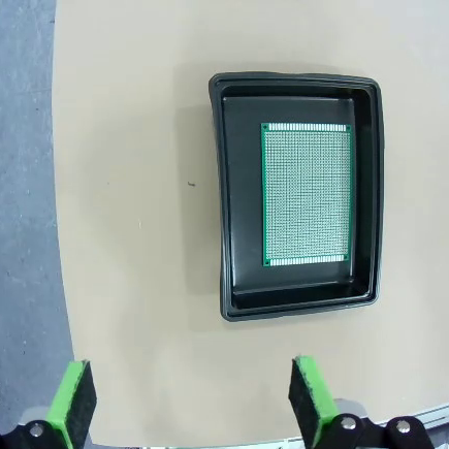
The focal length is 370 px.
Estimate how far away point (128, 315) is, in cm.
32.1
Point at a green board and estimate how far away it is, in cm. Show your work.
Location: (306, 195)
Edge pixels: (307, 123), (309, 263)
Apparent size = sqrt((309 - 307)^2 + (263 - 123)^2) = 140 px
Actual size: about 11.9 cm
Depth = focal length * actual size / apparent size = 370 * 11.9 / 140 = 31.4 cm
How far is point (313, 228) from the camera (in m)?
0.31
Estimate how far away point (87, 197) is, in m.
0.29
